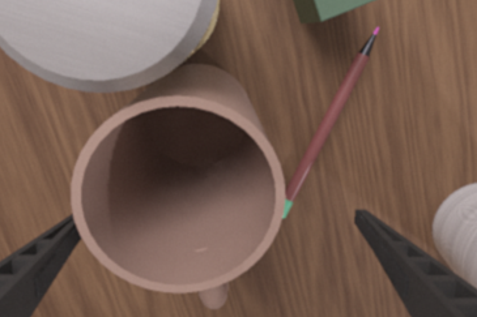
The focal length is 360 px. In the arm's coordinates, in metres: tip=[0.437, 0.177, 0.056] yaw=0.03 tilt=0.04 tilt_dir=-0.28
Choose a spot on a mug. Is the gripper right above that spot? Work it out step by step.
Mug: at (180, 185)
Going straight down, the gripper lands at: (222, 144)
Error right in the picture: about -0.022 m
Error up in the picture: about -0.012 m
Picture right, in the arm's axes = (cos(yaw), sin(yaw)) = (cos(0.03), sin(0.03)) = (1.000, 0.030)
Picture up, in the arm's axes = (-sin(yaw), cos(yaw)) = (-0.030, 1.000)
Move = error right * picture right + error up * picture up = -0.022 * (1.000, 0.030) + (-0.012) * (-0.030, 1.000) = (-0.022, -0.013) m
Target = tip + move = (0.437, 0.177) + (-0.022, -0.013) = (0.415, 0.164) m
Distance to move = sqrt((-0.022)^2 + (-0.013)^2) = 0.026 m
Lined up (within 0.02 m)? 0.026 >= 0.02, so no
